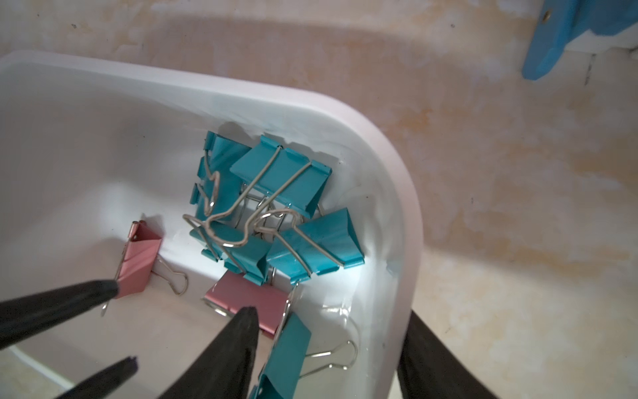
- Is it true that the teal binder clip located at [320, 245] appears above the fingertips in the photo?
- yep
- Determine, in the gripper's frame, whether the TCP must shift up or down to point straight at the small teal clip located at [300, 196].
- up
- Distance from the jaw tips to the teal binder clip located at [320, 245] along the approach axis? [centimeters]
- 5.0 cm
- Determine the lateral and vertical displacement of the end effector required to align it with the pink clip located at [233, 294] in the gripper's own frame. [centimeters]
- left: 5.9 cm and down: 3.7 cm
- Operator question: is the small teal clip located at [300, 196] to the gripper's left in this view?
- yep
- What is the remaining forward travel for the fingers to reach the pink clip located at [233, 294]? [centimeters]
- 4.7 cm
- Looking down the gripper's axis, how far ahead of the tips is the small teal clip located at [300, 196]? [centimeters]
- 6.5 cm
